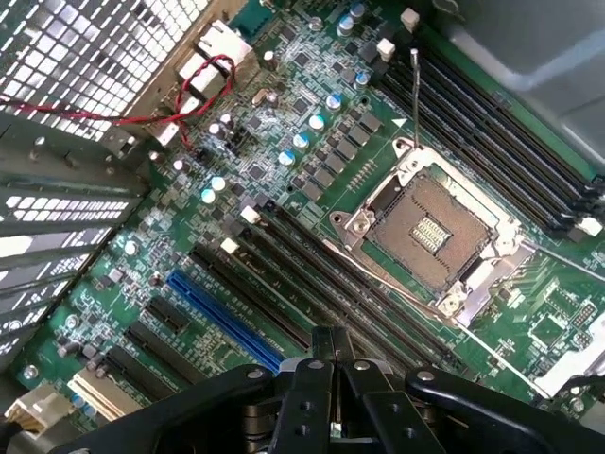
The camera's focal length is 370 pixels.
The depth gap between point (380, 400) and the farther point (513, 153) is 12.2 cm.
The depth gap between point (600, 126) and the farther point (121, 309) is 3.8 cm.
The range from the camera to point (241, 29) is 20.8 cm.
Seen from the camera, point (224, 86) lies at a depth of 21.0 cm.
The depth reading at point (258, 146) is 21.8 cm.
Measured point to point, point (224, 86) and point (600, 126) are 19.9 cm apart.
